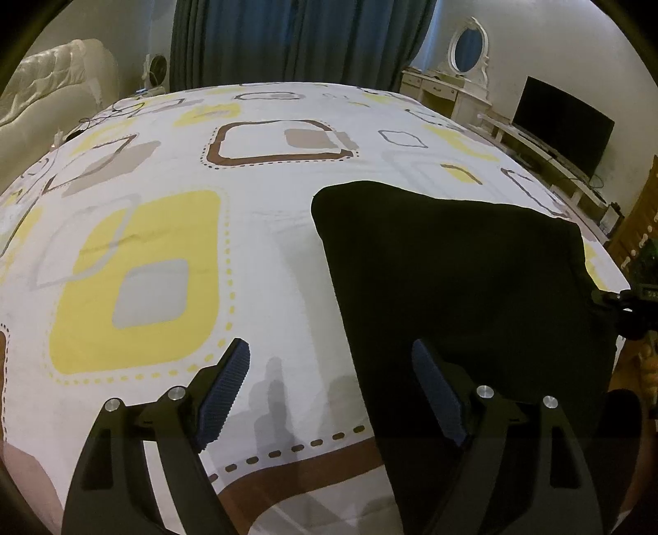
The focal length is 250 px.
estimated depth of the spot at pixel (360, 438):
0.119 meters
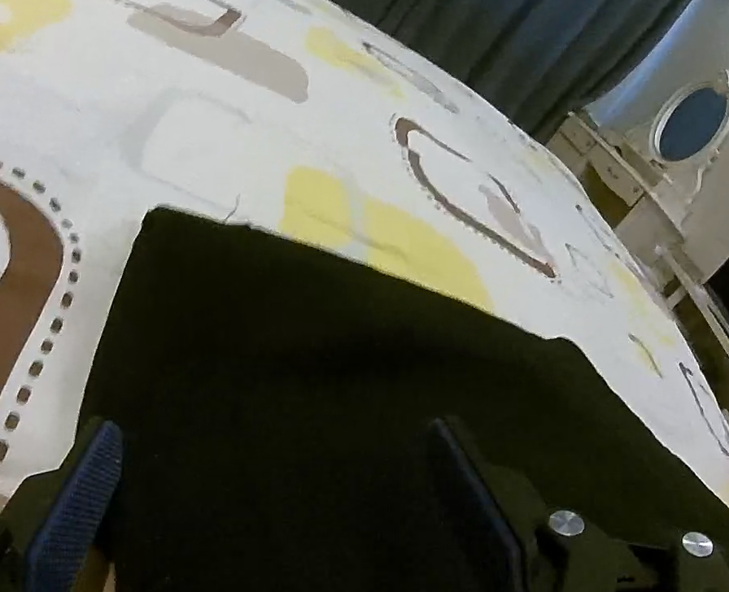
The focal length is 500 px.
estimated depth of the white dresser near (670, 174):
2.624 meters
